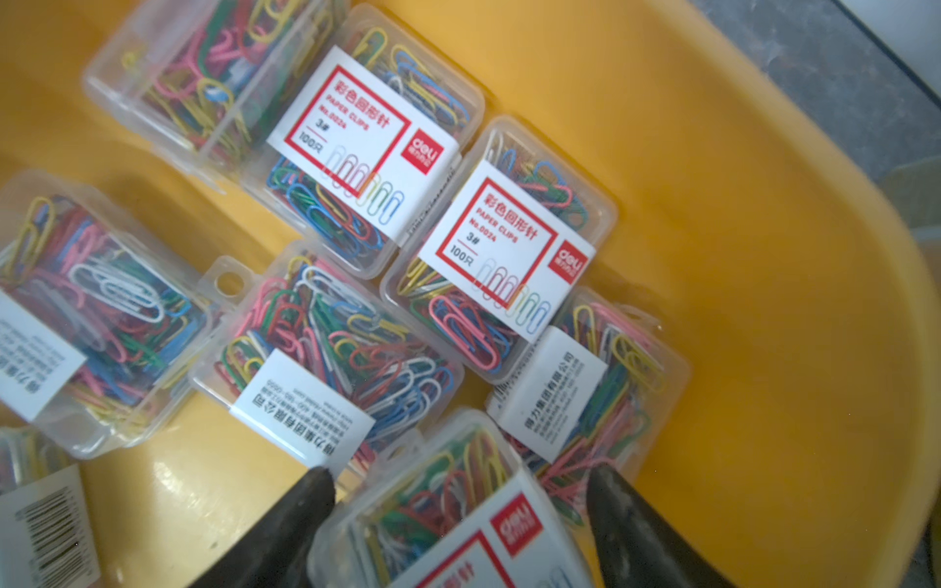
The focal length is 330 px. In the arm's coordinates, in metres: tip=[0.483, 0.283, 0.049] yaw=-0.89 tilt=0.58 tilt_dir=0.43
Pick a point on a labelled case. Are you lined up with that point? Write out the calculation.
Labelled case: at (103, 301)
Spot straight below the gripper: (462, 481)
Offset right in the image ≈ -0.104 m
Offset up in the image ≈ 0.048 m
Image right, in the arm's axes = (cos(yaw), sin(yaw)) = (cos(-0.89), sin(-0.89)) = (0.629, -0.777)
Image up, in the arm's axes = (-sin(yaw), cos(yaw)) = (0.777, 0.629)
Move = offset right × image right + offset up × image up = -0.104 × (0.629, -0.777) + 0.048 × (0.777, 0.629) = (-0.028, 0.111) m
Goal = tip + move = (0.483, 0.283) + (-0.028, 0.111) = (0.455, 0.394) m
Distance to move = √((-0.028)² + 0.111²) = 0.114 m
Lined up (within 0.02 m)? 0.114 ≥ 0.02, so no
